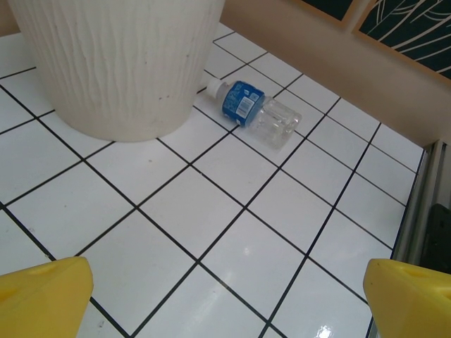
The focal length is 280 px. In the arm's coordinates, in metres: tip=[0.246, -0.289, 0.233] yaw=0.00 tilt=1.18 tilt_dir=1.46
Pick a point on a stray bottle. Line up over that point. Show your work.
Stray bottle: at (271, 122)
Spot straight below the gripper: below the picture
Gap right in the picture ≈ 0.116 m
Gap up in the picture ≈ 0.305 m
Picture right, in the arm's axes = (cos(yaw), sin(yaw)) = (cos(0.00), sin(0.00)) = (1.000, 0.000)
Picture up, in the arm's axes = (-sin(yaw), cos(yaw)) = (0.000, 1.000)
Move = gap right * picture right + gap up * picture up = 0.116 * (1.000, 0.000) + 0.305 * (0.000, 1.000) = (0.116, 0.305) m
Goal = tip + move = (0.246, -0.289) + (0.116, 0.305) = (0.362, 0.016) m
Distance to move = sqrt(0.116^2 + 0.305^2) = 0.326 m
Lined up already (within 0.02 m)? 0.326 >= 0.02, so no
